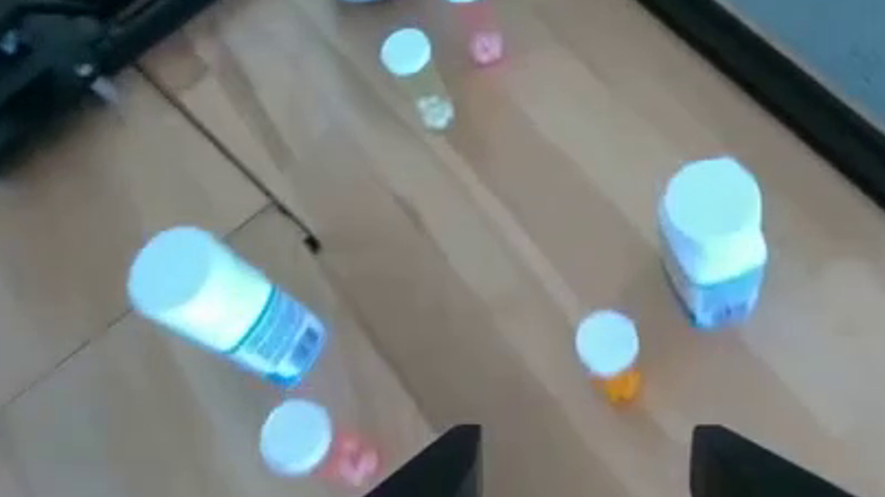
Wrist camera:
(1) Which of the small pink bottle at (x=482, y=23) or the small white-capped bottle at (x=712, y=203) could the wrist camera touch with a longer straight move?
Solution: the small pink bottle
(2) Interpolating halfway from the small white-capped bottle at (x=712, y=203) toward the small pink bottle at (x=482, y=23), is the new point to the left or right of where you started?
Solution: left
(3) If a printer prints this photo starting from its bottom edge, which of the small white-capped bottle at (x=712, y=203) or the small pink bottle at (x=482, y=23) gets printed first?
Solution: the small white-capped bottle
(4) If this photo were rotated 180 degrees, which would then sit nearer the bottom edge, the white cap at (x=605, y=341) or the small white-capped bottle at (x=712, y=203)?
Solution: the small white-capped bottle
(5) Suppose a tracker confused the two and placed the small white-capped bottle at (x=712, y=203) at the small pink bottle at (x=482, y=23)'s location. In the image, is its error toward the right or left?
Solution: left
(6) Suppose a depth sensor read the small pink bottle at (x=482, y=23) as exactly as far away as the small white-capped bottle at (x=712, y=203), and the reading for the small white-capped bottle at (x=712, y=203) was accurate. Was the reading for the small pink bottle at (x=482, y=23) too high or too low?
Solution: too low
